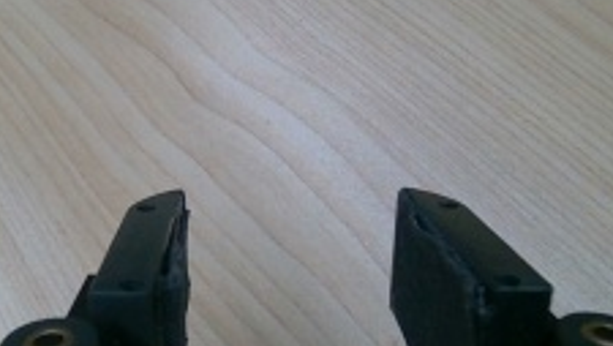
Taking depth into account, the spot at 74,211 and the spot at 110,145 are 0.9 in apart.
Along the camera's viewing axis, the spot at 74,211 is 6.6 in out.
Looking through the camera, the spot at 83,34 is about 7.9 in away.
